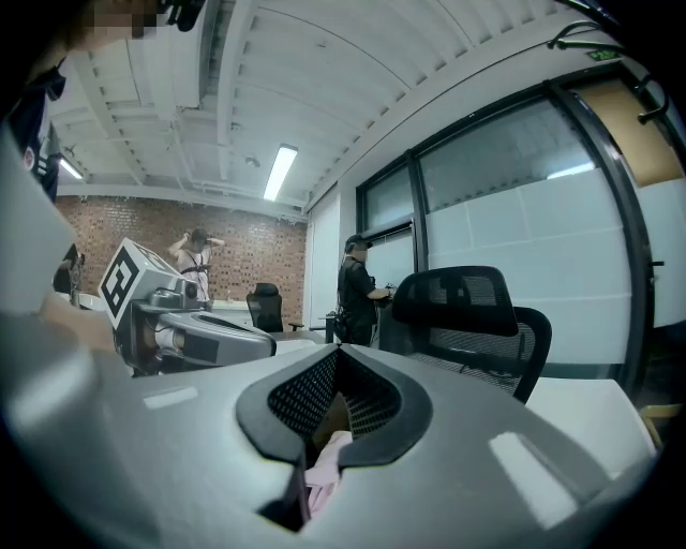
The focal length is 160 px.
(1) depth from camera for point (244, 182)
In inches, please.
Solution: 87 inches
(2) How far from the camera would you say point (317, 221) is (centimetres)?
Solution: 273 centimetres
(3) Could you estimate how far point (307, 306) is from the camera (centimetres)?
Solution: 286 centimetres
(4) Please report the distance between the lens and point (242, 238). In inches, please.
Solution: 100 inches
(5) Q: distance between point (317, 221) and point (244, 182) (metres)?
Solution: 1.39 metres
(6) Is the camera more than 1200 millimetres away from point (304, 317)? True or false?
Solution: True
